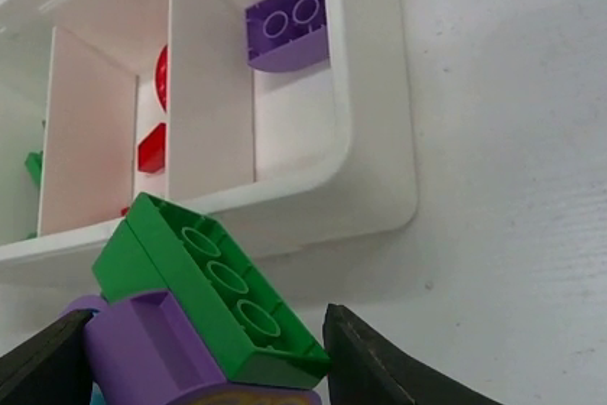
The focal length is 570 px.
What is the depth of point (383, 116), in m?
0.19
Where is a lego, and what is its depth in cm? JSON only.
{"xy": [288, 25], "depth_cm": 25.9}
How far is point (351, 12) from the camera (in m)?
0.17
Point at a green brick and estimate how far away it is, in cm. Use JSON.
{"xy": [259, 342], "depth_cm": 13.1}
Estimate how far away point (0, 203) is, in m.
0.35
